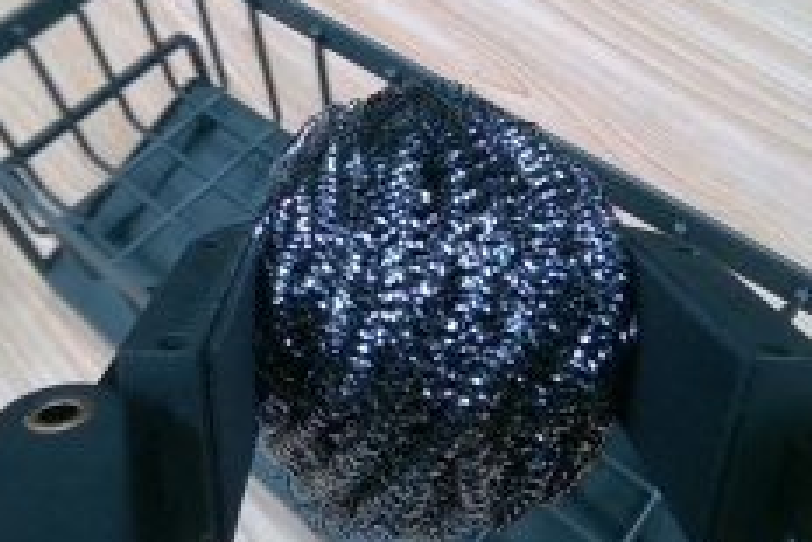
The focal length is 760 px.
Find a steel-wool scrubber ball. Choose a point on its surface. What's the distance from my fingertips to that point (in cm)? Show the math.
Where the fingertips would meet: at (436, 302), depth ≈ 11.2 cm
Steel-wool scrubber ball: at (446, 264), depth ≈ 9.2 cm
Ahead = object depth - fingertip depth = 9.2 - 11.2 = -2.0 cm
Right of the fingertips ≈ 0.0 cm
Down from the fingertips ≈ -0.6 cm
Distance = √(ahead² + right² + down²) = √((-2.0)² + 0.0² + (-0.6)²) = 2.1 cm
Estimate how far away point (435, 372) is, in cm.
8.8
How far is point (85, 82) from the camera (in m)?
0.344
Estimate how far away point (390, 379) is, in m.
0.088
